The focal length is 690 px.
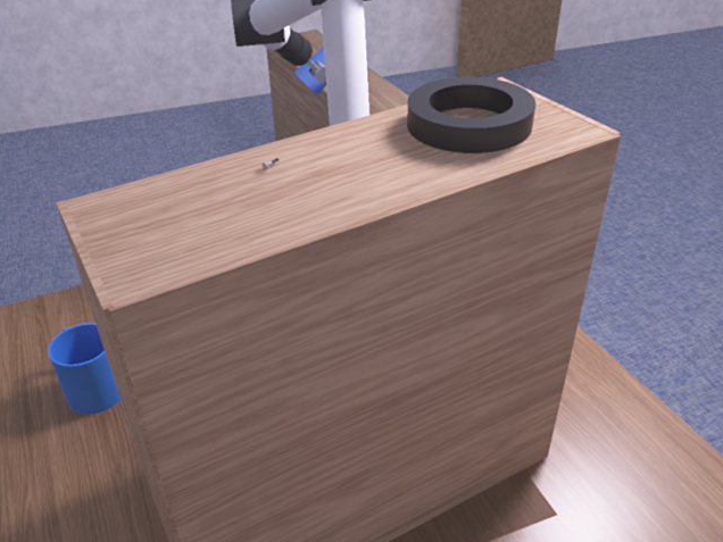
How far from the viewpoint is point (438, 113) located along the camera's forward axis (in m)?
0.62

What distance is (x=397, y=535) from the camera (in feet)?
2.65

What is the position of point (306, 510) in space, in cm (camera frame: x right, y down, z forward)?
(-5.5, 23.9, 68.6)

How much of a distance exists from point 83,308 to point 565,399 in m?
0.78

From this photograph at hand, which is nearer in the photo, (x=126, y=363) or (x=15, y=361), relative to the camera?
(x=126, y=363)

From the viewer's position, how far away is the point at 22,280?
8.065 ft

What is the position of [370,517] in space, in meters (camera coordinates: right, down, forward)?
(0.009, 0.269, 0.756)

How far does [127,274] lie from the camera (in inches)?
18.91

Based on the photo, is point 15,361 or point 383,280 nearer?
point 383,280

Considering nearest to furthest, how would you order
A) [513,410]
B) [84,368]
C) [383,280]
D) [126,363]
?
[126,363]
[383,280]
[513,410]
[84,368]

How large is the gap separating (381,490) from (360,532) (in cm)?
6.3

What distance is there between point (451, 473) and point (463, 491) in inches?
2.07

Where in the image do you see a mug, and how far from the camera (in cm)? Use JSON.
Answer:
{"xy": [85, 378], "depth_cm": 92.3}

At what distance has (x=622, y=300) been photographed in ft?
7.60

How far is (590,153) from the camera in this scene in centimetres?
62.3

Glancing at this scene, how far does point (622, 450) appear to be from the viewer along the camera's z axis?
35.78 inches

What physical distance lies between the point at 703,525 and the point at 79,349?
84.2cm

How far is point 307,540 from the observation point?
71.6 centimetres
